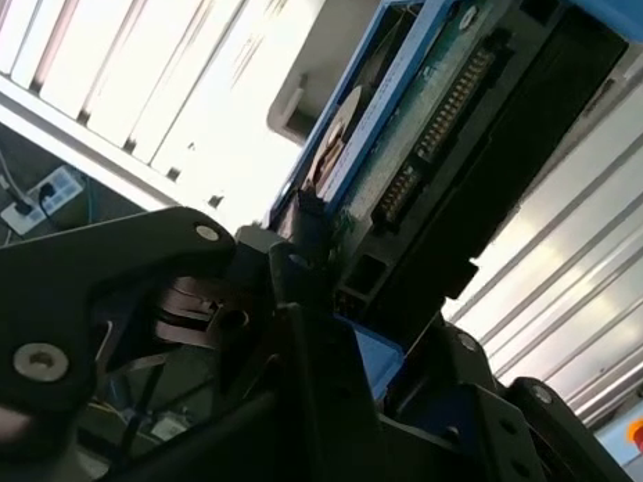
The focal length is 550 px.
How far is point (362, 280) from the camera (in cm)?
12.0
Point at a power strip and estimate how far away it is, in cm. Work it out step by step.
Pixel: (67, 187)
Edges: (32, 187), (53, 214)
Apparent size = √((53 - 32)² + (214 - 187)²) = 34 px
Physical size ≈ 8.2 cm
Depth = focal length × physical size / apparent size = 550 × 8.2 / 34 = 132.6 cm
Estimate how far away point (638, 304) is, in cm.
49.6
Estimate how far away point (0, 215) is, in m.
1.42
